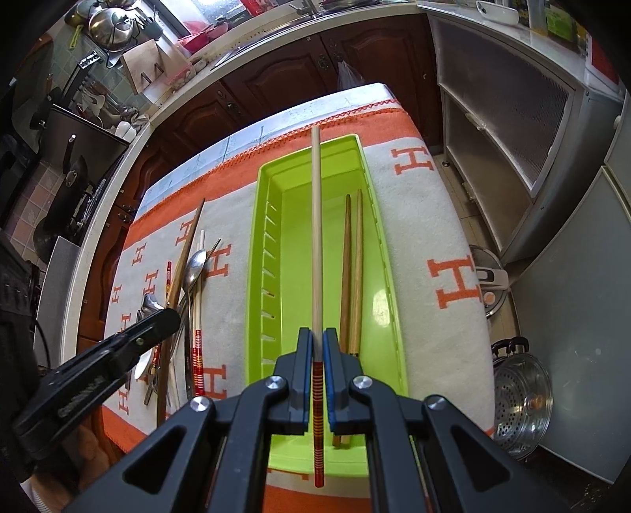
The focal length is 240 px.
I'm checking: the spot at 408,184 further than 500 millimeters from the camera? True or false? False.
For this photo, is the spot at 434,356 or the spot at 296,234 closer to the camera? The spot at 434,356.
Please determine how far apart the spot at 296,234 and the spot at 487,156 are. Approx. 682 millimeters.
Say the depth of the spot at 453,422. Approx. 53 millimeters.
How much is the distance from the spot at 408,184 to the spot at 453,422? Approx. 229 millimeters.
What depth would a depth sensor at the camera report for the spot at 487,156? Approx. 534 millimeters.
